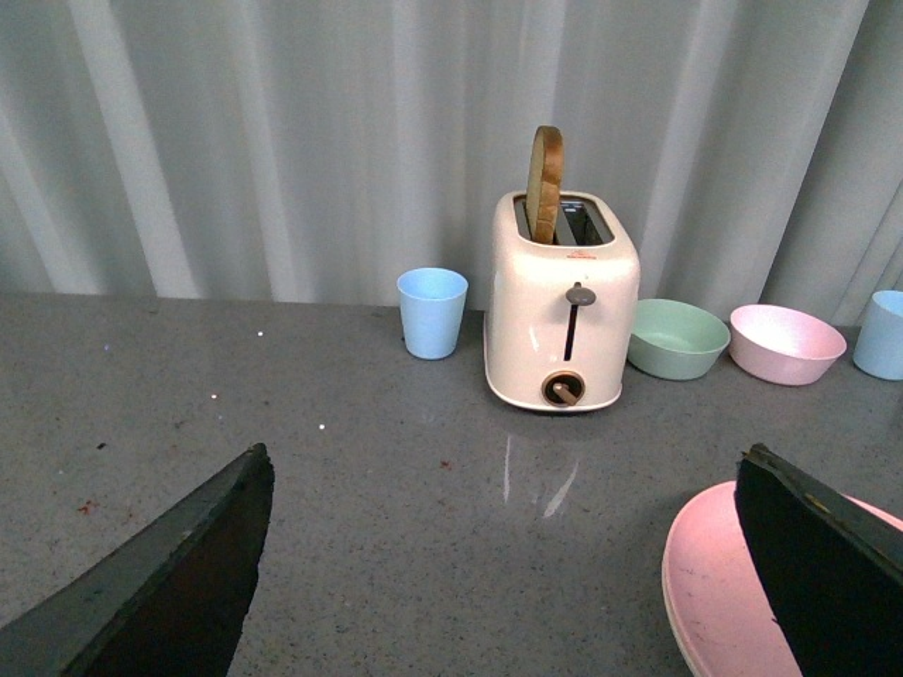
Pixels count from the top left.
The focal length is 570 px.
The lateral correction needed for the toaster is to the right.
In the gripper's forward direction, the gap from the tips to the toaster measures 36.4 cm.
